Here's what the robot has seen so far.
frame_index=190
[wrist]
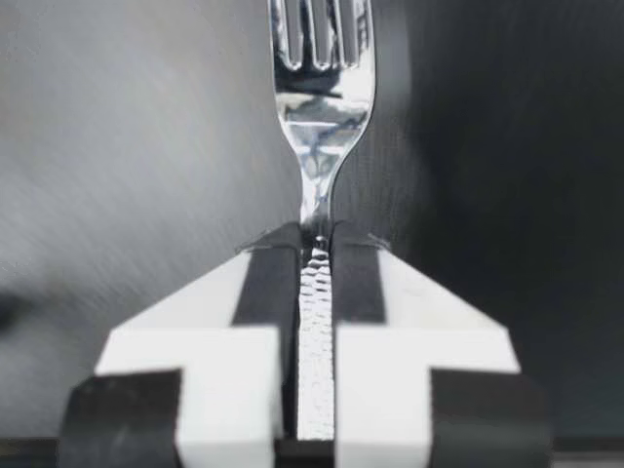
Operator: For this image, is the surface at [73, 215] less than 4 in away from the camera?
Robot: Nope.
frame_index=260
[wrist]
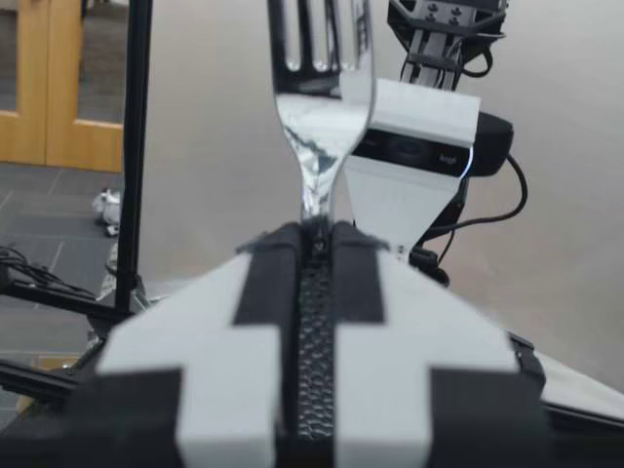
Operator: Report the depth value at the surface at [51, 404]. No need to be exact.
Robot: 25 in.
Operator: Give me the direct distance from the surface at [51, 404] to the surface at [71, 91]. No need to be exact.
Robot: 129 in.
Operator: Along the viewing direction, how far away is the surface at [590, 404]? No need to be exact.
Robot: 30 in.
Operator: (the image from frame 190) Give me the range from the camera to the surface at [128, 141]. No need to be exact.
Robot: 9 in.
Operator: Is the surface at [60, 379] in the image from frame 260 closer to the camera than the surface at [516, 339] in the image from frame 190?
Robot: Nope.
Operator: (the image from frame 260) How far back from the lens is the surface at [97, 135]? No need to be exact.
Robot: 144 in.
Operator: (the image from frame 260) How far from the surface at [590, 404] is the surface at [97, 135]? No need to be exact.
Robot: 134 in.
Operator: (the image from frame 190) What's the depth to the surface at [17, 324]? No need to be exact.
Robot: 10 in.
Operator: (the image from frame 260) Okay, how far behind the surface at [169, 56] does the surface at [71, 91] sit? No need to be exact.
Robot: 111 in.
